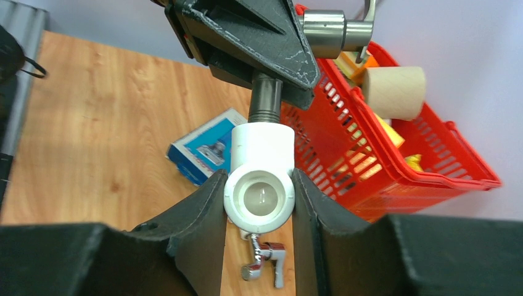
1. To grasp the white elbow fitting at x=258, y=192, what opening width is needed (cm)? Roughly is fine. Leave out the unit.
3
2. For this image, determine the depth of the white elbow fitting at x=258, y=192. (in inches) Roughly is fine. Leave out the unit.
6
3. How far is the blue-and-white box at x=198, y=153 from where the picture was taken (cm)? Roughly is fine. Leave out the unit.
45
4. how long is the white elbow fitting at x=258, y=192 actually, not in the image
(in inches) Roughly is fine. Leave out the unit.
2
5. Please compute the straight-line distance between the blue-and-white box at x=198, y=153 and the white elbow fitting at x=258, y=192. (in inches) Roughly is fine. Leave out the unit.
13
